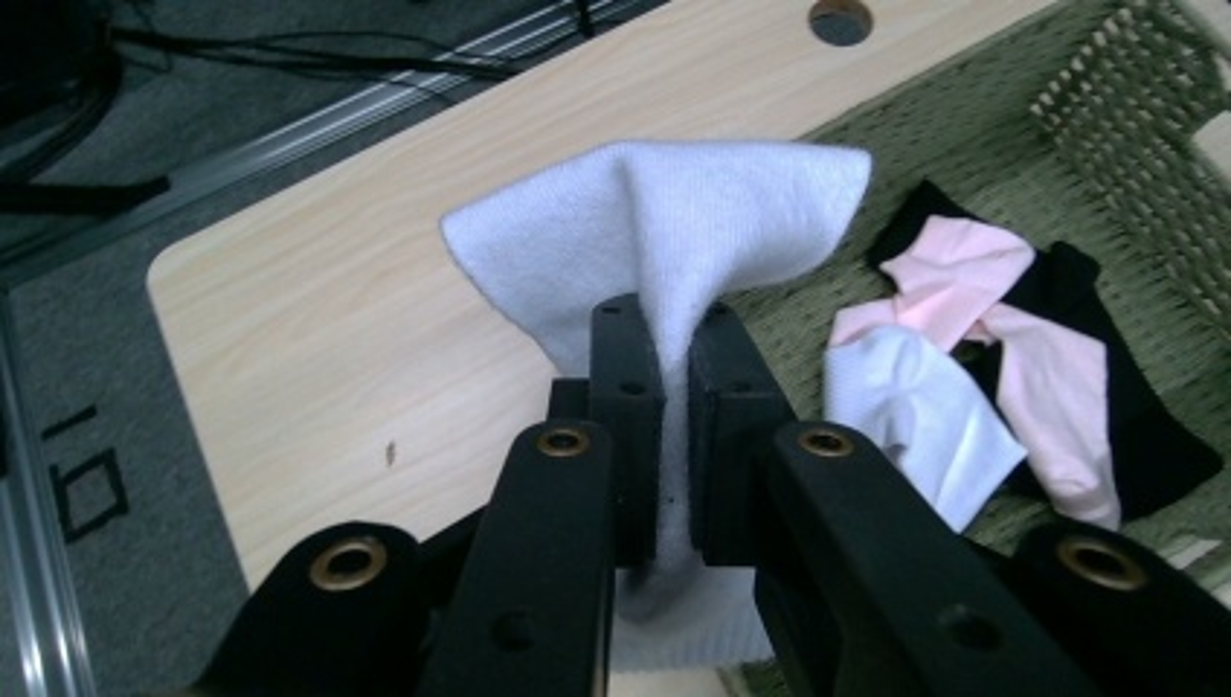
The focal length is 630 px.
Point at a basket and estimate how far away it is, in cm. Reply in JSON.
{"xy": [1049, 123], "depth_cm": 43.4}
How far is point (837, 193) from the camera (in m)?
0.120
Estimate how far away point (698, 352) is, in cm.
9.8
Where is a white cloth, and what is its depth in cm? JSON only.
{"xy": [904, 396], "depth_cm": 35.4}
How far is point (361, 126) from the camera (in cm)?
126.4
